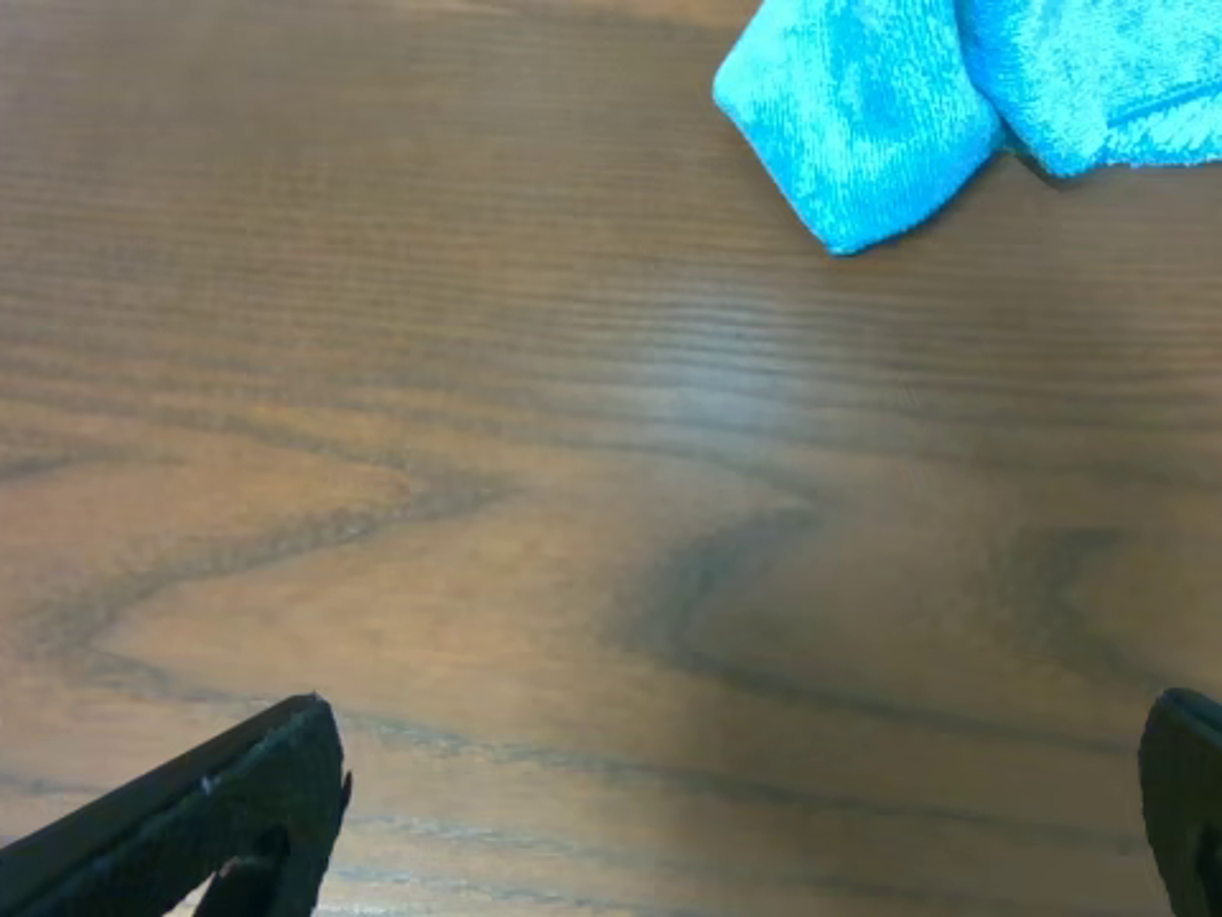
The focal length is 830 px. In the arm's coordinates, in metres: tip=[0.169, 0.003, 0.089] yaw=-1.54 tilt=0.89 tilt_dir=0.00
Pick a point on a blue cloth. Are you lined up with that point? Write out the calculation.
Blue cloth: pixel (874, 90)
Spot straight below the gripper: (711, 809)
Error right in the image ≈ 0.042 m
Error up in the image ≈ 0.191 m
Image right, in the arm's axes = (cos(yaw), sin(yaw)) = (cos(-1.54), sin(-1.54)) = (0.031, -1.000)
Image up, in the arm's axes = (-sin(yaw), cos(yaw)) = (1.000, 0.031)
Move = error right · image right + error up · image up = 0.042 · (0.031, -1.000) + 0.191 · (1.000, 0.031) = (0.192, -0.036) m
New position = tip + move = (0.169, 0.003) + (0.192, -0.036) = (0.361, -0.033) m
Distance to move = √(0.192² + (-0.036)²) = 0.195 m
Lined up (within 0.02 m)? 0.195 ≥ 0.02, so no
